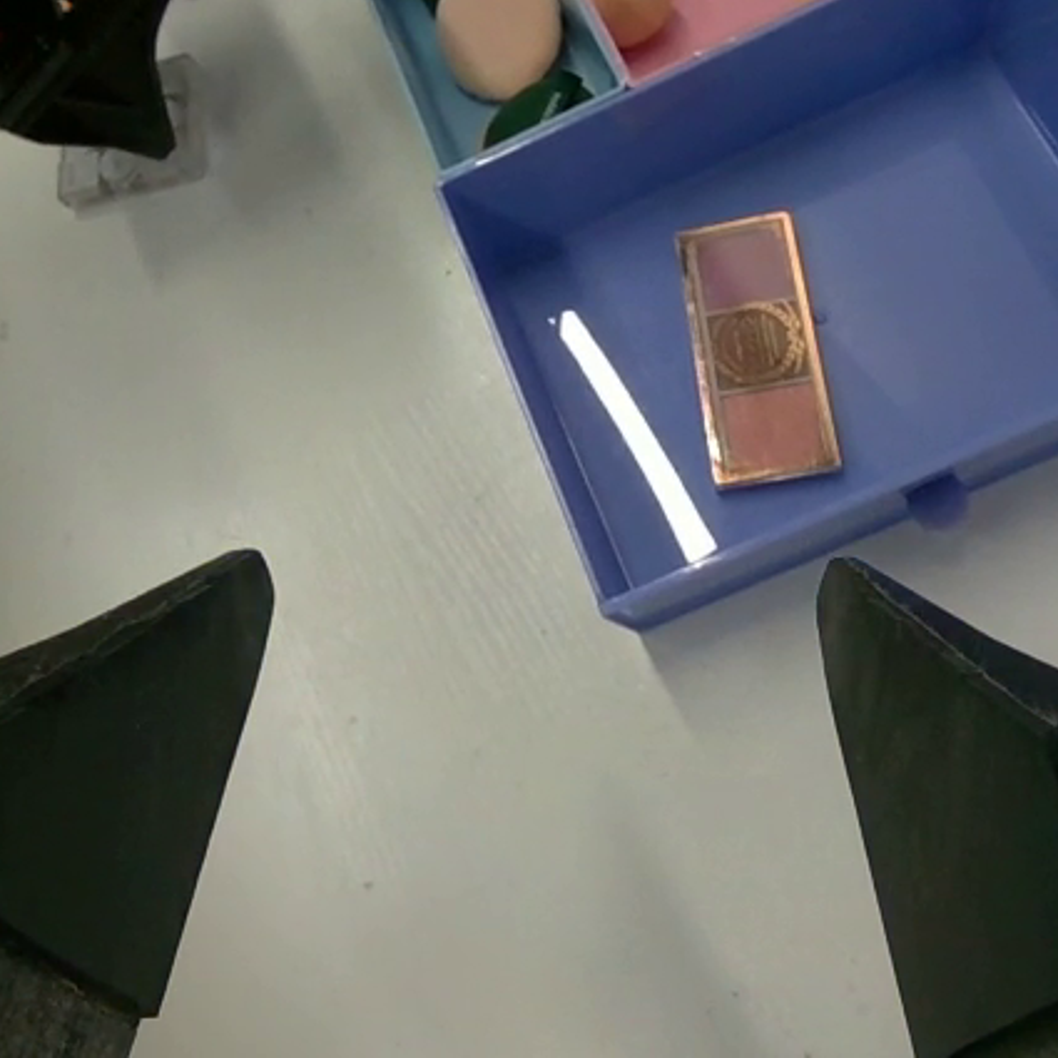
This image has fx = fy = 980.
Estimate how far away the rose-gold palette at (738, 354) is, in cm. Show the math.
Real size ≈ 4.5 cm
Edge pixels: (696, 363), (815, 339)
Apparent size = sqrt((815 - 696)^2 + (363 - 339)^2) = 121 px
Distance from the camera = focal length * real size / apparent size = 980 * 4.5 / 121 = 36.4 cm
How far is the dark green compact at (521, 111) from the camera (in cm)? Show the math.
Real size ≈ 4.3 cm
Edge pixels: (487, 129), (580, 82)
Apparent size = sqrt((580 - 487)^2 + (129 - 82)^2) = 104 px
Distance from the camera = focal length * real size / apparent size = 980 * 4.3 / 104 = 40.5 cm
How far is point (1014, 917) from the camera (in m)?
0.082
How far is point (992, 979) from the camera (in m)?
0.087
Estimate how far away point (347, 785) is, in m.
0.370
